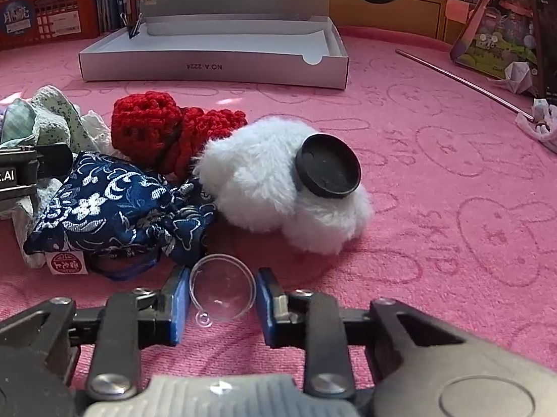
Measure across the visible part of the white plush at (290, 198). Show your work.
True size ≈ 7.7 cm
Edge pixels: (235, 131), (335, 253)
Size in pixels = √((335 - 235)² + (253 - 131)²) = 158 px
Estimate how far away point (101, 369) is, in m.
0.06
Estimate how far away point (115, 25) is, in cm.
64.2
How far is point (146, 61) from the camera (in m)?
0.39
